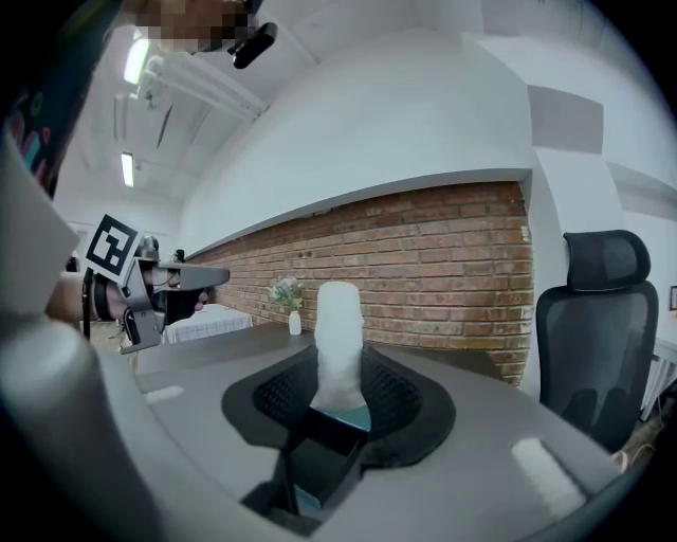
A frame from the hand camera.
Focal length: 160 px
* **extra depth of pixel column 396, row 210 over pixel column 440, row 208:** 91mm.
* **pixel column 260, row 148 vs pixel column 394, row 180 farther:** Pixel column 260, row 148.
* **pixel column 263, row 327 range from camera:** 860mm.
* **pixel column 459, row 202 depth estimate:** 523mm.
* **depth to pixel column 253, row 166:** 1043mm.
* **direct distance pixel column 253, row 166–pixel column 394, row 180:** 1130mm.
